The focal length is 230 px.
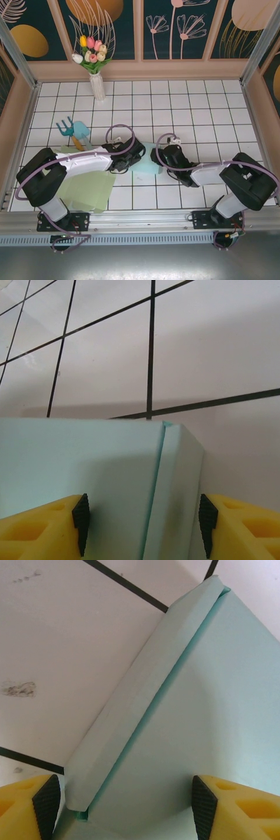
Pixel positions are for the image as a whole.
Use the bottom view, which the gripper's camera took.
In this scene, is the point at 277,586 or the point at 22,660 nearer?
the point at 22,660

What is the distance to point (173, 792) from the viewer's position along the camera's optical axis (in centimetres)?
9.2

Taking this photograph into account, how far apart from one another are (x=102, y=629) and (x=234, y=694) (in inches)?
2.71

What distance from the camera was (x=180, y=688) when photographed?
0.09 metres

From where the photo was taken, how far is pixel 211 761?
9.9 centimetres

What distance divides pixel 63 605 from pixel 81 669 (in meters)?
0.03

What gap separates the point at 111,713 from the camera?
0.10 m

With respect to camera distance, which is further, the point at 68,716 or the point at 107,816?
the point at 68,716

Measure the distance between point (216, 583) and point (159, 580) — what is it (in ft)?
0.14

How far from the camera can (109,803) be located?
0.08m

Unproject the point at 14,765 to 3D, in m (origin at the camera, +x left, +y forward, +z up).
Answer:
(0.059, 0.105, -0.031)

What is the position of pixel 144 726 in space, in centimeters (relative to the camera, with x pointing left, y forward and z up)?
(-0.1, 8.4, -1.0)

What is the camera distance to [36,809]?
7.0 centimetres

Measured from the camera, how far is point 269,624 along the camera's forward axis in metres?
0.16

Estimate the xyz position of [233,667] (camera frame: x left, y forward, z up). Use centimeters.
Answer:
(-3.9, 9.9, 1.3)

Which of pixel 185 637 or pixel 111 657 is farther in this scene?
pixel 111 657

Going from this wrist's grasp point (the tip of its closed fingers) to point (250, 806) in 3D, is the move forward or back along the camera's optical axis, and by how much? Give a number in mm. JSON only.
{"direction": "back", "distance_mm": 20}

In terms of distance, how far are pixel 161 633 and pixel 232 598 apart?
0.103 feet

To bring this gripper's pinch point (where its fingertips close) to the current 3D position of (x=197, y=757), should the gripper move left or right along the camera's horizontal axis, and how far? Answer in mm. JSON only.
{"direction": "right", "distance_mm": 29}

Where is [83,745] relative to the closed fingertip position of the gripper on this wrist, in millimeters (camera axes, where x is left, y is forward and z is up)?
(21, 14, 13)

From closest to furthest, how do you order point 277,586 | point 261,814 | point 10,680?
point 261,814 → point 10,680 → point 277,586

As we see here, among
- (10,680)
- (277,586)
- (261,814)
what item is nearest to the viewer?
(261,814)

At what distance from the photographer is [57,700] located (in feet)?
0.36

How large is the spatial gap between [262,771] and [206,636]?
0.07m

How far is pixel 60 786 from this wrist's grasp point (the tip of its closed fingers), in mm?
39

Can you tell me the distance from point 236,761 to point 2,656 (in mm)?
116

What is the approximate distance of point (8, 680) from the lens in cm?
10.1
